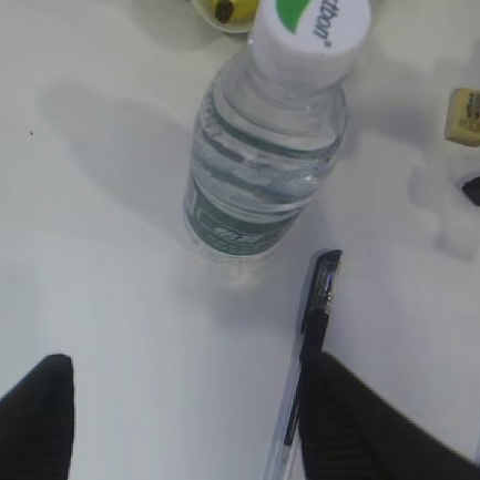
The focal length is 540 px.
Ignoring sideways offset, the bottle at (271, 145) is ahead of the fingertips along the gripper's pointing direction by 9.0 cm.
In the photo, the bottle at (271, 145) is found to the right of the gripper.
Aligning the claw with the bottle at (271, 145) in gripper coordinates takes 3.0 cm right and 3.8 cm up.
